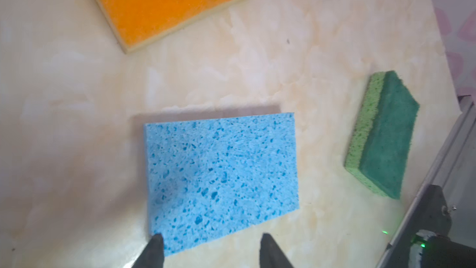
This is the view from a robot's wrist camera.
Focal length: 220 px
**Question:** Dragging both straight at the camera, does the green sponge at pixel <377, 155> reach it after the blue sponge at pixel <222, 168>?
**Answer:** yes

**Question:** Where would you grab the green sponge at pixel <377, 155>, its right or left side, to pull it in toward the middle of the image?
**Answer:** left

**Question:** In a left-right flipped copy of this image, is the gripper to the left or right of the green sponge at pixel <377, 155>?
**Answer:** right

